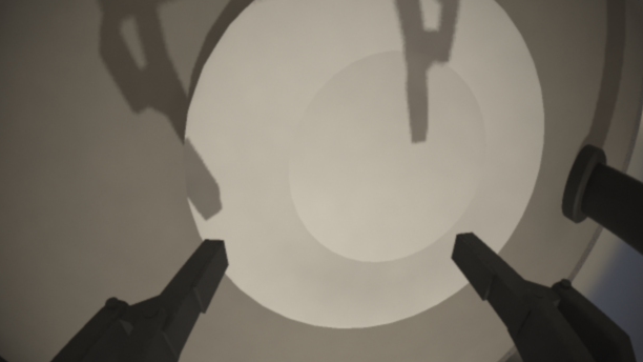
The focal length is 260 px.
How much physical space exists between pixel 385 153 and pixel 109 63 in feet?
0.50

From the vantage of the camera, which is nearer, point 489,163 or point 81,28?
point 81,28

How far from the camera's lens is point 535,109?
0.13m

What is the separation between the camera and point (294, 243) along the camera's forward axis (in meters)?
0.14

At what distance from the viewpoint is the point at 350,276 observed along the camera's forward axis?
0.16 meters

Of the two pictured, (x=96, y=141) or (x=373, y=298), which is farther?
(x=373, y=298)

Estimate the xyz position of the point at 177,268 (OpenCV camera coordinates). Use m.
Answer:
(-0.090, 0.055, 0.141)

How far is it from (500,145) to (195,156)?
0.577ft

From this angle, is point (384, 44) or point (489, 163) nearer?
point (384, 44)

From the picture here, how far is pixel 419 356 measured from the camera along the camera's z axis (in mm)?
240

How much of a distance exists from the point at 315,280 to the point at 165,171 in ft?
0.34

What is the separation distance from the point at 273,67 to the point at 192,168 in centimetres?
5.5

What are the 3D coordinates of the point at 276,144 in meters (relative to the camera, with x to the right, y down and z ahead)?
(-0.021, -0.017, 0.120)

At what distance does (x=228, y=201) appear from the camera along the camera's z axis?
116 millimetres

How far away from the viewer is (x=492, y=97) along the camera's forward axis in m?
0.13

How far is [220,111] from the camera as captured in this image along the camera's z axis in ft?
0.33

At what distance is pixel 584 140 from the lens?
0.586 ft

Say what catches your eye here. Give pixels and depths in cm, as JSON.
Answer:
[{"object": "plate", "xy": [361, 148], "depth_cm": 13.1}]
